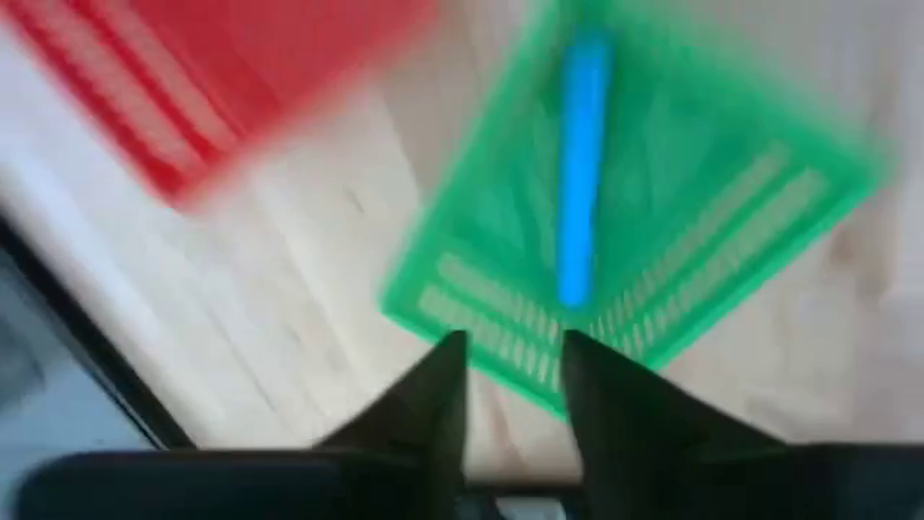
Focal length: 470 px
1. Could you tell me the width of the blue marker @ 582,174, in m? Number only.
0.016
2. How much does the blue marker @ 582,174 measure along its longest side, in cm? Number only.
12.0
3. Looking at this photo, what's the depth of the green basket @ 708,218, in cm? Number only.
20.0
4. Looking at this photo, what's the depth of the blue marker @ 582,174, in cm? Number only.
19.3
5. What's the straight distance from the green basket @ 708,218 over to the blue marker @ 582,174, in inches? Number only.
2.3
